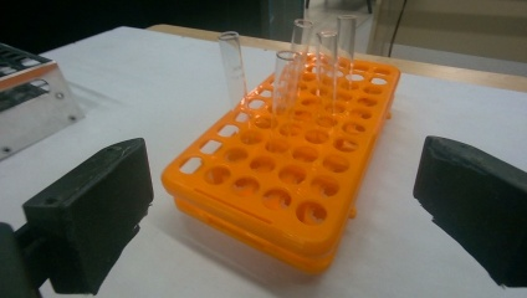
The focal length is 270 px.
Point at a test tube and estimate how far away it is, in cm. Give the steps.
Location: (229, 37)
Edge pixels: (223, 71), (243, 68)
Size in pixels = √((243 − 223)² + (71 − 68)²) = 20 px
True size ≈ 1.5 cm
Distance = focal length × true size ÷ size in pixels = 270 × 1.5 ÷ 20 = 20.2 cm
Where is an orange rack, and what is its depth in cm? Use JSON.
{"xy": [264, 179], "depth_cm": 17.7}
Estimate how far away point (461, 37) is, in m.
1.246
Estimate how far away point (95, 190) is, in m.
0.061
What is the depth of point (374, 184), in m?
0.233
